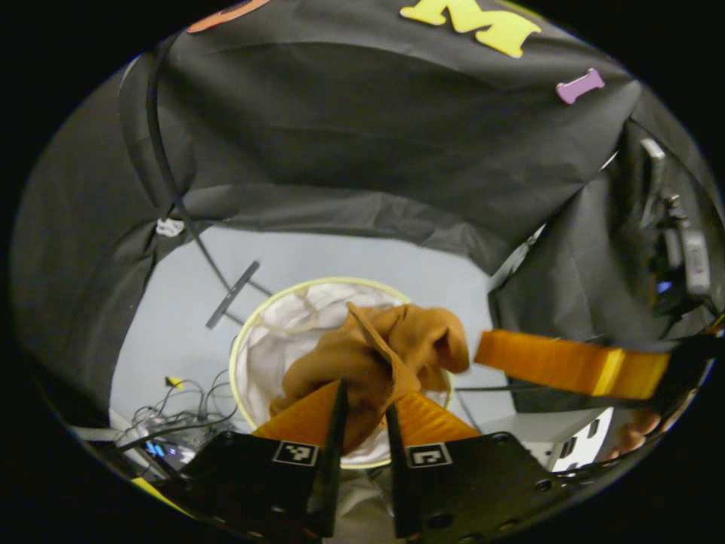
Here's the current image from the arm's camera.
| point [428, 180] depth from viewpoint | 724mm |
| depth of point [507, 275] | 1157mm |
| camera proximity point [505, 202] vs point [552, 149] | point [552, 149] |
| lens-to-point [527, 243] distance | 995mm |
